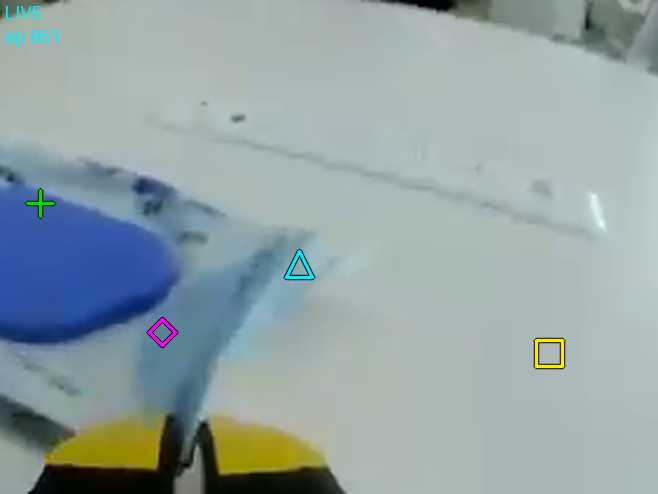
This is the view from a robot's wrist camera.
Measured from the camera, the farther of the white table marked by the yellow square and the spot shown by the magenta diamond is the white table marked by the yellow square.
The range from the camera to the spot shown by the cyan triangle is 0.175 m.
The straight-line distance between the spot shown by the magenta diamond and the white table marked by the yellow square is 0.141 m.
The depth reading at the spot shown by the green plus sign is 0.185 m.
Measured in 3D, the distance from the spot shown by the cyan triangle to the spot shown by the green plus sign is 0.115 m.
